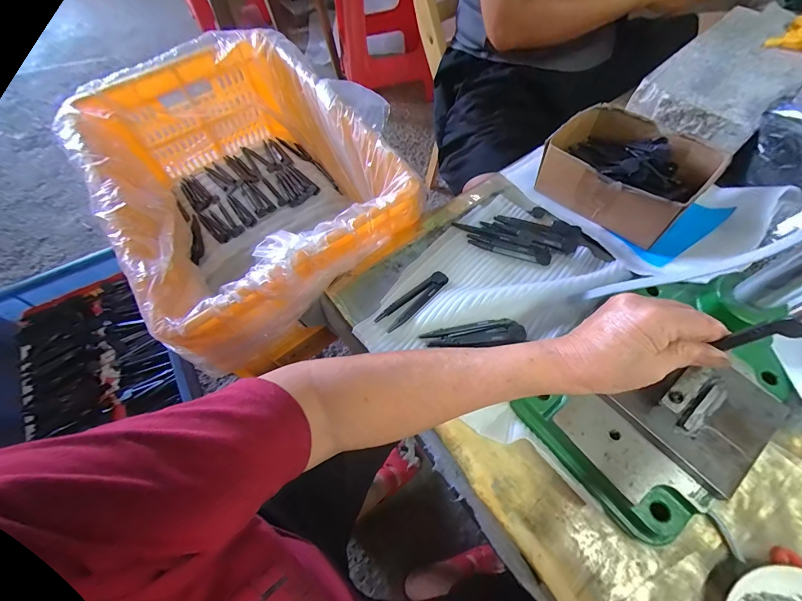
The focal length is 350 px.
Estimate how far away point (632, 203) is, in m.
0.39
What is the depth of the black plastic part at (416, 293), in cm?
39.3
